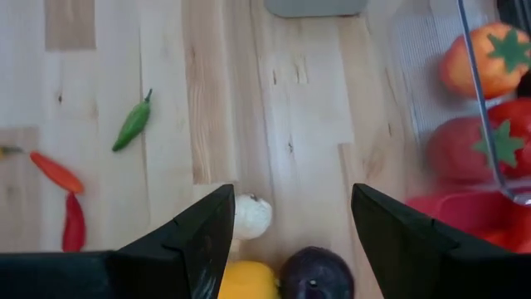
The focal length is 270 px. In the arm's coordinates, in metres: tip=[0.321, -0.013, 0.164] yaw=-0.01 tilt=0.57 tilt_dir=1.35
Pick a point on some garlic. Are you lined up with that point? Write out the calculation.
Garlic: pixel (250, 215)
Going straight down, the gripper lands at: (260, 201)
Offset right in the image ≈ -0.010 m
Offset up in the image ≈ -0.013 m
Image right, in the arm's axes = (cos(yaw), sin(yaw)) = (cos(-0.01), sin(-0.01)) = (1.000, -0.010)
Image up, in the arm's axes = (-sin(yaw), cos(yaw)) = (0.010, 1.000)
Move = offset right * image right + offset up * image up = -0.010 * (1.000, -0.010) + (-0.013) * (0.010, 1.000) = (-0.010, -0.013) m
Goal = tip + move = (0.321, -0.013) + (-0.010, -0.013) = (0.311, -0.026) m
Distance to move = sqrt((-0.010)^2 + (-0.013)^2) = 0.016 m
Lined up (within 0.02 m)? 0.016 < 0.02, so yes
